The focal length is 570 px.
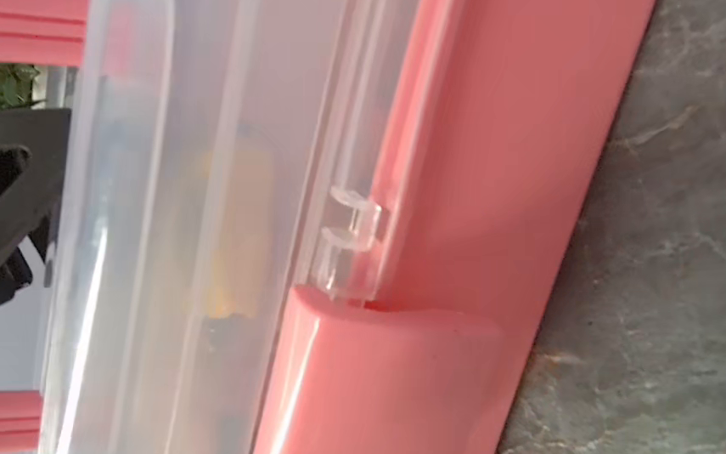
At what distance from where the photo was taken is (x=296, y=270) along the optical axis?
0.122 meters

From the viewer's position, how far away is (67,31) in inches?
5.76

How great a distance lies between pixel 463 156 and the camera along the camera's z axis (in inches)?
4.97

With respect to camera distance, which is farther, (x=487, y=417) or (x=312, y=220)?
(x=487, y=417)

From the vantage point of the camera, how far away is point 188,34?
0.357 feet

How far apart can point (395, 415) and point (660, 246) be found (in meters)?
0.076

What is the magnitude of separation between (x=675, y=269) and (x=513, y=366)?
5.4cm

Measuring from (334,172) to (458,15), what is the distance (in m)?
0.037

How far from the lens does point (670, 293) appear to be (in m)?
0.135

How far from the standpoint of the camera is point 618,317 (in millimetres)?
146

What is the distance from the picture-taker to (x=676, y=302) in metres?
0.133

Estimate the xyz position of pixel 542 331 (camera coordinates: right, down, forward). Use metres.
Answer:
(0.054, 0.029, 0.168)

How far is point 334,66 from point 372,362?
0.057 metres

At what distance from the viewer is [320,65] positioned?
0.109m

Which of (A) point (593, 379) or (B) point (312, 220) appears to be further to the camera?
(A) point (593, 379)

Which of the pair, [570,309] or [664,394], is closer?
[664,394]

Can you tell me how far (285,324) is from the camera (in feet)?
0.402

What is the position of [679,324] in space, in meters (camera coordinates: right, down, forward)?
(0.076, 0.022, 0.132)

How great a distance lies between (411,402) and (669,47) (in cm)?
10.3

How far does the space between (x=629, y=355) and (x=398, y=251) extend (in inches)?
2.72

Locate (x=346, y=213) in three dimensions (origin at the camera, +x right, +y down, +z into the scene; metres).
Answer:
(-0.003, -0.002, 0.118)
